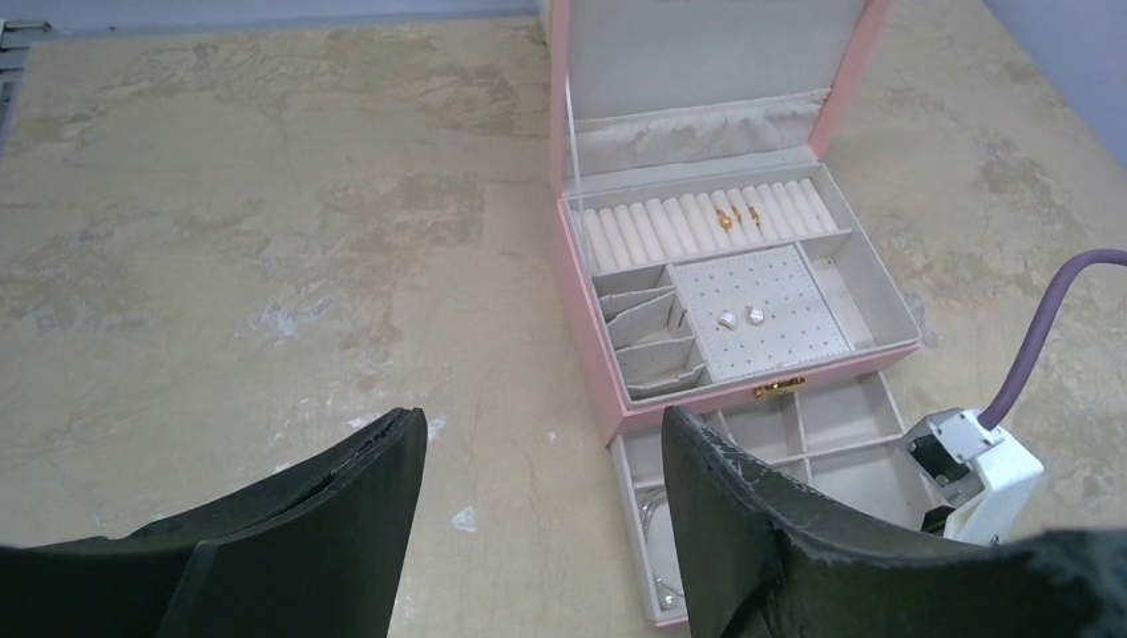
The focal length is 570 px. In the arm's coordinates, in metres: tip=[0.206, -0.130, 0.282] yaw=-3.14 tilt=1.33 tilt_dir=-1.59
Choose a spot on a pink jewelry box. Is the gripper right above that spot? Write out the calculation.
Pink jewelry box: at (702, 87)
Spot straight below the gripper: (520, 554)
Error right in the image ≈ 0.113 m
Error up in the image ≈ 0.296 m
Image right, in the arm's axes = (cos(yaw), sin(yaw)) = (cos(-3.14), sin(-3.14)) = (-1.000, -0.002)
Image up, in the arm's axes = (-sin(yaw), cos(yaw)) = (0.002, -1.000)
Move = error right × image right + error up × image up = 0.113 × (-1.000, -0.002) + 0.296 × (0.002, -1.000) = (-0.112, -0.296) m
Target = tip + move = (0.206, -0.130) + (-0.112, -0.296) = (0.094, -0.426) m
Length of the move = √((-0.112)² + (-0.296)²) = 0.316 m
Lined up (within 0.02 m)? 0.316 ≥ 0.02, so no
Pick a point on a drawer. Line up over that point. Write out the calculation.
Drawer: at (823, 432)
Spot straight below the gripper: (520, 554)
Error right in the image ≈ 0.230 m
Error up in the image ≈ 0.090 m
Image right, in the arm's axes = (cos(yaw), sin(yaw)) = (cos(-3.14), sin(-3.14)) = (-1.000, -0.002)
Image up, in the arm's axes = (-sin(yaw), cos(yaw)) = (0.002, -1.000)
Move = error right × image right + error up × image up = 0.230 × (-1.000, -0.002) + 0.090 × (0.002, -1.000) = (-0.230, -0.090) m
Target = tip + move = (0.206, -0.130) + (-0.230, -0.090) = (-0.024, -0.220) m
Length of the move = √((-0.230)² + (-0.090)²) = 0.247 m
Lined up to begin with (within 0.02 m)? 0.247 ≥ 0.02, so no
